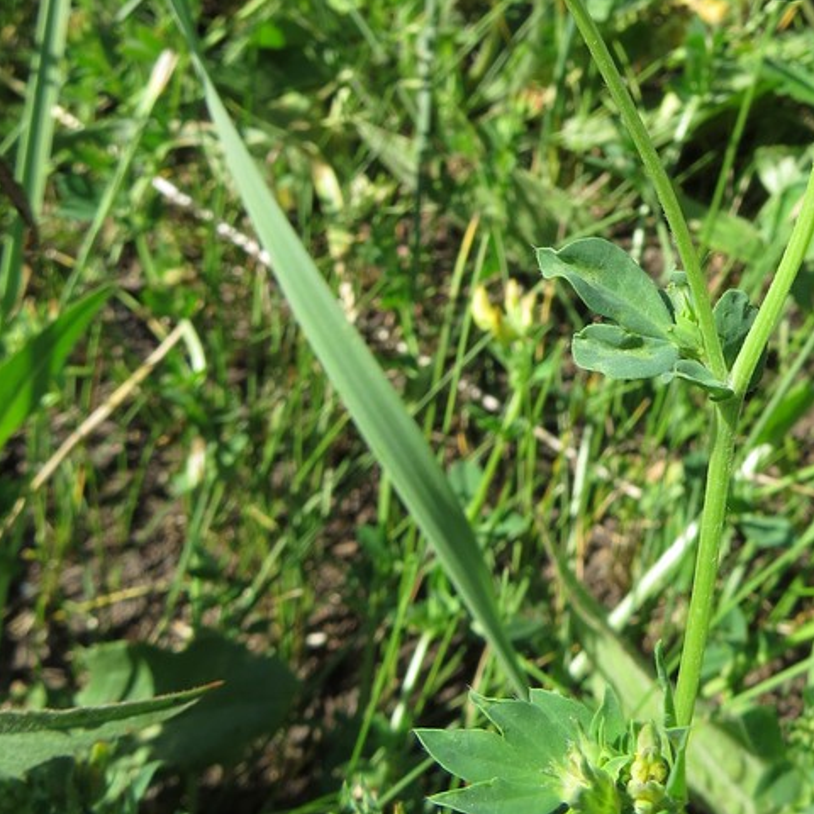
Tell me which of the leaf located at (221,709) and the plant stalk located at (587,33) is more distant from the lens. -> the leaf
Can you estimate how long the pointed leaflet located at (609,285) is? No need to be exact. -> about 12 mm
I'm about to grab the leaf located at (221,709). How wide is it? No need to be exact. -> about 17 mm
